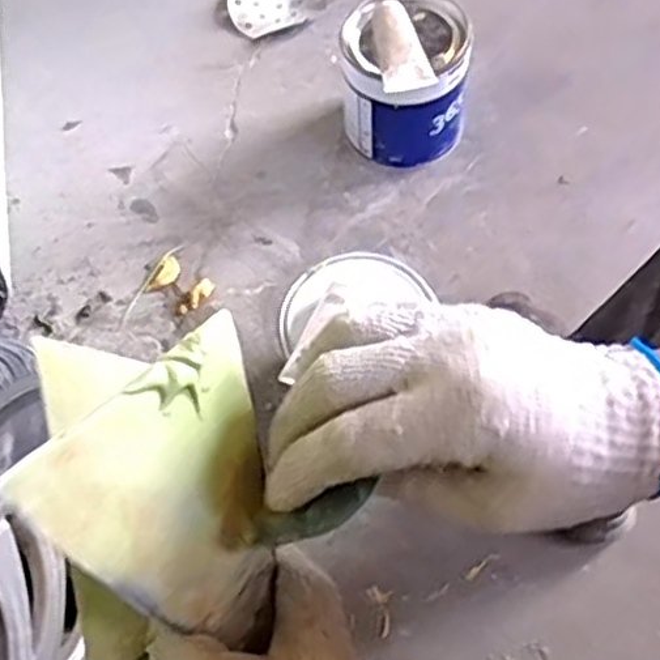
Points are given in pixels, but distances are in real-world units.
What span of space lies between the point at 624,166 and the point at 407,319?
2.572ft

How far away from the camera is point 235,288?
983 millimetres

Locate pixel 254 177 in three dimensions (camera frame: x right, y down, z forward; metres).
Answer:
(-0.095, -0.192, 1.055)

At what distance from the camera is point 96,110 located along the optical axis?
1.135m

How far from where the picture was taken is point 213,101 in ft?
3.724

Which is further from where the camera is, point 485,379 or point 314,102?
point 314,102

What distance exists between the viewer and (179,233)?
1.030m

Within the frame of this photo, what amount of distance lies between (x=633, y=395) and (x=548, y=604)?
0.562 metres

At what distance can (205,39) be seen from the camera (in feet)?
3.936

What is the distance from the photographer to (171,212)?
1044mm

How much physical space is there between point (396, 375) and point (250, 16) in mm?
1029

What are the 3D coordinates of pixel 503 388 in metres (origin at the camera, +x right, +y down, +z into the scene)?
(0.058, 0.020, 0.282)

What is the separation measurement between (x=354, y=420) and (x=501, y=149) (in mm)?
823

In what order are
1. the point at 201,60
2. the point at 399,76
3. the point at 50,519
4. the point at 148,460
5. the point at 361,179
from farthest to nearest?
the point at 201,60 > the point at 361,179 > the point at 399,76 > the point at 148,460 > the point at 50,519

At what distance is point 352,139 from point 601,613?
60.8 centimetres

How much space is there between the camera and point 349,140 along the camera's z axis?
106.2 cm

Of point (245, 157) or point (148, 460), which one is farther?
point (245, 157)

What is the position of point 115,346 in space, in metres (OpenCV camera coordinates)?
(-0.244, 0.019, 0.961)

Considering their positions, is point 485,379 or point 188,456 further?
point 188,456

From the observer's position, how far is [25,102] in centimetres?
113.8

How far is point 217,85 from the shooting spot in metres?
1.153

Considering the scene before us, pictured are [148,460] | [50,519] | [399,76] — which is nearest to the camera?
[50,519]

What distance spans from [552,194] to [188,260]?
0.436 m
